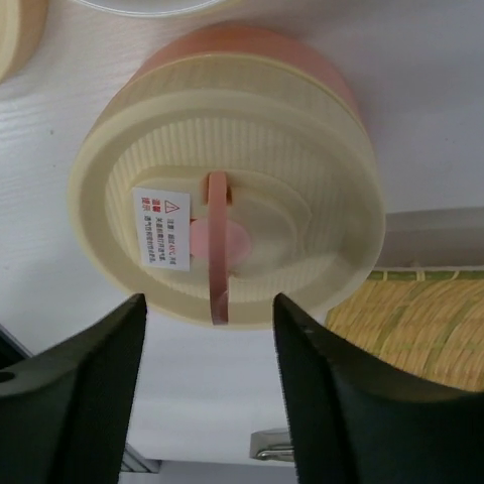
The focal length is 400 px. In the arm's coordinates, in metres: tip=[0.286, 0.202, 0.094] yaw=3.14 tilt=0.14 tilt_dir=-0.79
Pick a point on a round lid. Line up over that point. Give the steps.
Round lid: pixel (245, 125)
Where the gripper would land: (211, 269)
Offset right in the picture ≈ 0.010 m
Offset up in the picture ≈ 0.061 m
Picture right, in the arm's axes = (cos(yaw), sin(yaw)) = (cos(3.14), sin(3.14)) = (-1.000, 0.002)
Picture up, in the arm's axes = (-sin(yaw), cos(yaw)) = (-0.002, -1.000)
Move = offset right × picture right + offset up × picture up = 0.010 × (-1.000, 0.002) + 0.061 × (-0.002, -1.000) = (-0.010, -0.061) m
Target = tip + move = (0.286, 0.202) + (-0.010, -0.061) = (0.276, 0.141) m
Length of the move = √((-0.010)² + (-0.061)²) = 0.062 m
Lined up already (within 0.02 m)? 0.062 ≥ 0.02, so no
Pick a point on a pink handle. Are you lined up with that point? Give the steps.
Pink handle: pixel (219, 279)
Where the gripper would land: (211, 269)
Offset right in the picture ≈ 0.005 m
Offset up in the picture ≈ 0.021 m (as if seen from straight overhead; perspective puts the point's pixel below the landing spot)
Picture right, in the arm's axes = (cos(yaw), sin(yaw)) = (cos(3.14), sin(3.14)) = (-1.000, 0.002)
Picture up, in the arm's axes = (-sin(yaw), cos(yaw)) = (-0.002, -1.000)
Move = offset right × picture right + offset up × picture up = 0.005 × (-1.000, 0.002) + 0.021 × (-0.002, -1.000) = (-0.005, -0.021) m
Target = tip + move = (0.286, 0.202) + (-0.005, -0.021) = (0.281, 0.181) m
Length of the move = √((-0.005)² + (-0.021)²) = 0.022 m
Lined up (within 0.02 m)? 0.022 ≥ 0.02, so no
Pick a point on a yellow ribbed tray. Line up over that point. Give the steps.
Yellow ribbed tray: pixel (458, 328)
Where the gripper would land: (211, 269)
Offset right in the picture ≈ 0.156 m
Offset up in the picture ≈ -0.096 m
Picture right, in the arm's axes = (cos(yaw), sin(yaw)) = (cos(3.14), sin(3.14)) = (-1.000, 0.002)
Picture up, in the arm's axes = (-sin(yaw), cos(yaw)) = (-0.002, -1.000)
Move = offset right × picture right + offset up × picture up = 0.156 × (-1.000, 0.002) + (-0.096) × (-0.002, -1.000) = (-0.156, 0.096) m
Target = tip + move = (0.286, 0.202) + (-0.156, 0.096) = (0.130, 0.298) m
Length of the move = √((-0.156)² + 0.096²) = 0.183 m
Lined up already (within 0.02 m)? 0.183 ≥ 0.02, so no
